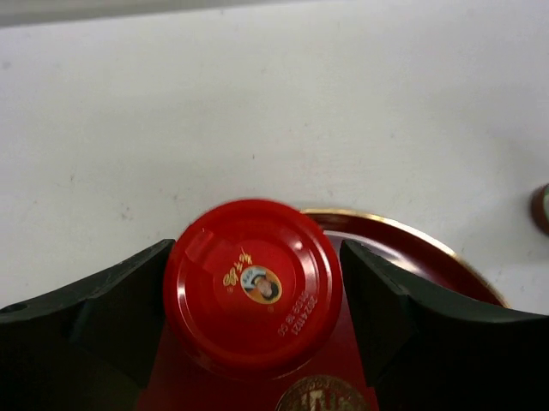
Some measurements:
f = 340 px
What's the z-distance of the spot at (253,34) from the camera (inches)?
=> 12.7 in
Along the viewing direction, how far away is the spot at (499,50) (inches)?
=> 12.5 in
Nearer to camera: the spot at (123,190), or the spot at (419,303)?
=> the spot at (419,303)
Check which of the spot at (238,349) and the spot at (228,80) is farther from the camera.
=> the spot at (228,80)
